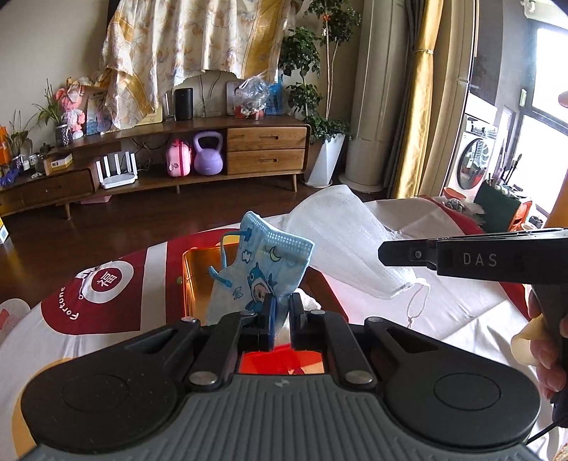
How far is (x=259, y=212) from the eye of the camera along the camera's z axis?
154.0 centimetres

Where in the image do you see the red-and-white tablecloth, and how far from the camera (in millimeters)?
[107, 305], 330 millimeters

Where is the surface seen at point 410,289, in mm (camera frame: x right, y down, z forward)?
(220, 92, 410)

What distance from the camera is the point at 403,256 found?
138mm

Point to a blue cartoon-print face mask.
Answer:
(261, 270)

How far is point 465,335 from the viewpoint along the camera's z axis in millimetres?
317

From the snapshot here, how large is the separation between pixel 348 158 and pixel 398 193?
0.45 metres

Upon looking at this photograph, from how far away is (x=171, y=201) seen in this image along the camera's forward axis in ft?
5.09

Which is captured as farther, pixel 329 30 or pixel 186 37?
pixel 329 30

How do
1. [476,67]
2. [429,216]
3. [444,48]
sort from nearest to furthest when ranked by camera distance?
[429,216]
[444,48]
[476,67]

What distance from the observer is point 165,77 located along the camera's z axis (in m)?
1.25

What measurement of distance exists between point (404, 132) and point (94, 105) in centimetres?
201.4

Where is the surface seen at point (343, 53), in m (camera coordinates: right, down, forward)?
(0.423, -1.231, 1.449)

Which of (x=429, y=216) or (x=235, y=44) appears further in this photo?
(x=235, y=44)

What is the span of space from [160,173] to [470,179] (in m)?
2.44

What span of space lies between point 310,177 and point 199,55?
1.10m

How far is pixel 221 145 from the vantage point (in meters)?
1.46

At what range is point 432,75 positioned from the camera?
126.8cm

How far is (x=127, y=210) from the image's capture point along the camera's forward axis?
144.2 centimetres
